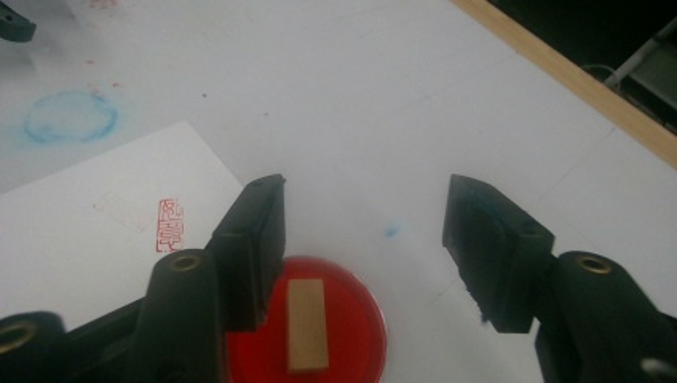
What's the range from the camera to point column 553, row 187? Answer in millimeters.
265
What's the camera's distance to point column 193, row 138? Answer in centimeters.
22.2
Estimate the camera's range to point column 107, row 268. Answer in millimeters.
169
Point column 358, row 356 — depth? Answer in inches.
6.2
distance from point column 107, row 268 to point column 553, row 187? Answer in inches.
11.7
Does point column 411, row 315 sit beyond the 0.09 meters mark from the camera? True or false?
True.
